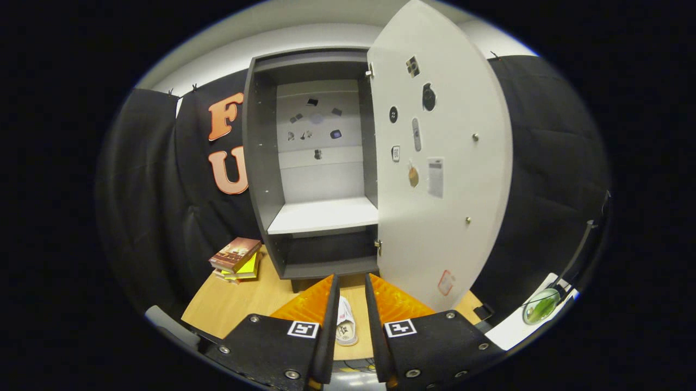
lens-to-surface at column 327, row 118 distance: 0.47 m
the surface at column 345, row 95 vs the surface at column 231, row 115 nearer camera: the surface at column 345, row 95
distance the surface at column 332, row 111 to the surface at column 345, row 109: 0.04 m
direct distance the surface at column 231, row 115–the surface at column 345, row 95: 0.51 m
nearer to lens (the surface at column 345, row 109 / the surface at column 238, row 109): the surface at column 345, row 109
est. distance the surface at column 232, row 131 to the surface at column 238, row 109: 0.12 m
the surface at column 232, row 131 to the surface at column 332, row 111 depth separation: 0.11 m
